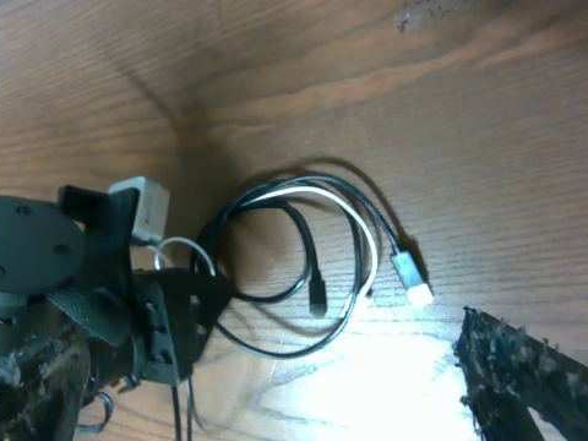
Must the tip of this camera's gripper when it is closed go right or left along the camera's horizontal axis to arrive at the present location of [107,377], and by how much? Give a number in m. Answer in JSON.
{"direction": "left", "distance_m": 0.094}

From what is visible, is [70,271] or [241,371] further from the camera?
[241,371]

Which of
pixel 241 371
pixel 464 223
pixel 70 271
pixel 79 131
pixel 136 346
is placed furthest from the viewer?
pixel 79 131

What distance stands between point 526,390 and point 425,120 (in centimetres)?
21.6

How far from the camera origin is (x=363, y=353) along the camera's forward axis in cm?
30.2

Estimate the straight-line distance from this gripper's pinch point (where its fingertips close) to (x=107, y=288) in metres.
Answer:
0.153

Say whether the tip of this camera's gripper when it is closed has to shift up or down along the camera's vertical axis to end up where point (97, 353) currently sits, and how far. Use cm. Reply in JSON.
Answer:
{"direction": "down", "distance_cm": 3.6}

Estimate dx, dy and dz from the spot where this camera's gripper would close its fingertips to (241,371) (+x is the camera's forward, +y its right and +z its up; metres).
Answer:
(0.250, -0.038, -0.098)

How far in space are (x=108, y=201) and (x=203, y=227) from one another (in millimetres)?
106

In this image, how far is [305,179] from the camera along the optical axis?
0.985ft

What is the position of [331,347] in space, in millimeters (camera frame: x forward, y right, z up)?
(311, 28, -98)

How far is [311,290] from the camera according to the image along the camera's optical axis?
12.25 inches

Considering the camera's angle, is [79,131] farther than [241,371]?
Yes

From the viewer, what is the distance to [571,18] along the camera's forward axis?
234 mm

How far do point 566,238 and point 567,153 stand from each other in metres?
0.050

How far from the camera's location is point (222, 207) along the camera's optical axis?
33.1cm

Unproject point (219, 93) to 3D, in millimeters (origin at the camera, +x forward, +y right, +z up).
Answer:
(320, -61, 104)

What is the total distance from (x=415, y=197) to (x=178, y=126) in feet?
0.671

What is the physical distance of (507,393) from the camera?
0.086 meters

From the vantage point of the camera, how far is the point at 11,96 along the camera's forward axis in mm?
416

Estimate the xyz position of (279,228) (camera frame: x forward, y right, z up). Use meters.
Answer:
(0.315, -0.012, -0.006)

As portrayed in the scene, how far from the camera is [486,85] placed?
25.2 centimetres

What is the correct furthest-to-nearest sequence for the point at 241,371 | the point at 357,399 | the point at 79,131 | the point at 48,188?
the point at 48,188, the point at 79,131, the point at 241,371, the point at 357,399

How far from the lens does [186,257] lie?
350 mm

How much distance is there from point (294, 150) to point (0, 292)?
0.216 m

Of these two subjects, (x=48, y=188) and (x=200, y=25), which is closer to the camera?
(x=200, y=25)

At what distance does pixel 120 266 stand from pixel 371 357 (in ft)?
0.624
